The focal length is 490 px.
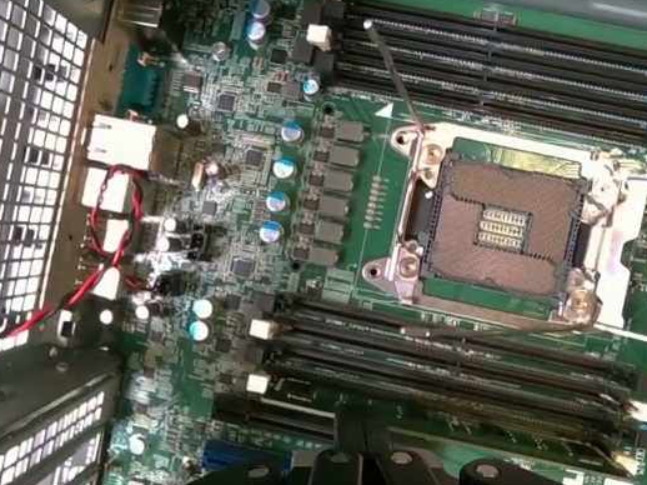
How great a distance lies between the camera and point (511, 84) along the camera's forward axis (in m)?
0.198

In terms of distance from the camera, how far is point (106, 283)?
0.195 metres

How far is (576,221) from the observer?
198 mm

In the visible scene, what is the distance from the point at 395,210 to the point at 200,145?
0.087 m

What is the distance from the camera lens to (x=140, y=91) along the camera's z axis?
0.657 feet

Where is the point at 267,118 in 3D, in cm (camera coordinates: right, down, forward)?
(-2.3, -5.2, 20.7)

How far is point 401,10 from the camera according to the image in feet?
0.657

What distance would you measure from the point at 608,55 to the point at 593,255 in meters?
0.081

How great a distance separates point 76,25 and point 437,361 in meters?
0.182

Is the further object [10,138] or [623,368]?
[623,368]

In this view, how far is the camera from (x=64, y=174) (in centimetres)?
17.4

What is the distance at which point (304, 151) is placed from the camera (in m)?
0.206

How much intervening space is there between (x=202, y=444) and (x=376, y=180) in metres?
0.134

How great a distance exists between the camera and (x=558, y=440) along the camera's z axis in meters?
0.189

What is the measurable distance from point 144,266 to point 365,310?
9.6 centimetres

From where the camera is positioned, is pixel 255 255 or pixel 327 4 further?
pixel 255 255

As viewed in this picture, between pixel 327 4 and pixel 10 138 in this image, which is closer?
pixel 10 138

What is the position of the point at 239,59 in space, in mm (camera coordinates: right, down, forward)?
(-36, -78, 207)

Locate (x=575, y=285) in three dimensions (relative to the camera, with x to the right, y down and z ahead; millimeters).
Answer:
(102, 17, 198)

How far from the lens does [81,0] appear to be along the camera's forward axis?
0.163m

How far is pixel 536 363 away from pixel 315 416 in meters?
0.092
